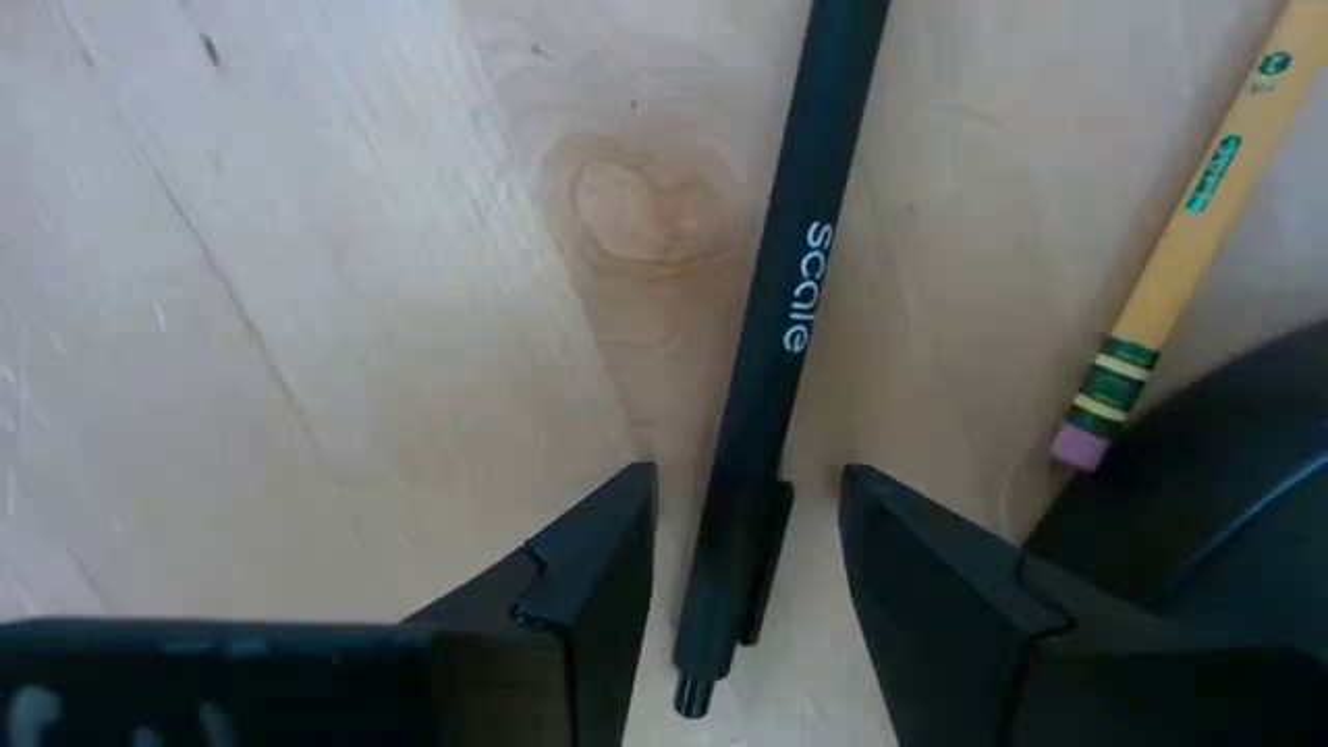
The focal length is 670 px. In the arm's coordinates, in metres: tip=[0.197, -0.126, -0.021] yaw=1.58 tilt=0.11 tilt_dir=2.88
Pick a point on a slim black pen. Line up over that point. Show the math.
Slim black pen: at (779, 355)
Where the gripper would land: (732, 497)
Offset right in the picture ≈ 0.004 m
Offset up in the picture ≈ 0.026 m
Picture right, in the arm's axes = (cos(yaw), sin(yaw)) = (cos(1.58), sin(1.58)) = (-0.009, 1.000)
Picture up, in the arm's axes = (-sin(yaw), cos(yaw)) = (-1.000, -0.009)
Move = offset right × picture right + offset up × picture up = 0.004 × (-0.009, 1.000) + 0.026 × (-1.000, -0.009) = (-0.026, 0.004) m
New position = tip + move = (0.197, -0.126) + (-0.026, 0.004) = (0.171, -0.122) m
Distance to move = √((-0.026)² + 0.004²) = 0.026 m
Lined up before moving (within 0.02 m)? 0.026 ≥ 0.02, so no
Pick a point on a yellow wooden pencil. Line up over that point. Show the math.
Yellow wooden pencil: at (1163, 270)
Where the gripper would land: (732, 497)
Offset right in the picture ≈ 0.059 m
Offset up in the picture ≈ 0.037 m
Picture right, in the arm's axes = (cos(yaw), sin(yaw)) = (cos(1.58), sin(1.58)) = (-0.009, 1.000)
Picture up, in the arm's axes = (-sin(yaw), cos(yaw)) = (-1.000, -0.009)
Move = offset right × picture right + offset up × picture up = 0.059 × (-0.009, 1.000) + 0.037 × (-1.000, -0.009) = (-0.038, 0.059) m
New position = tip + move = (0.197, -0.126) + (-0.038, 0.059) = (0.159, -0.067) m
Distance to move = √((-0.038)² + 0.059²) = 0.070 m
Lined up before moving (within 0.02 m)? 0.070 ≥ 0.02, so no
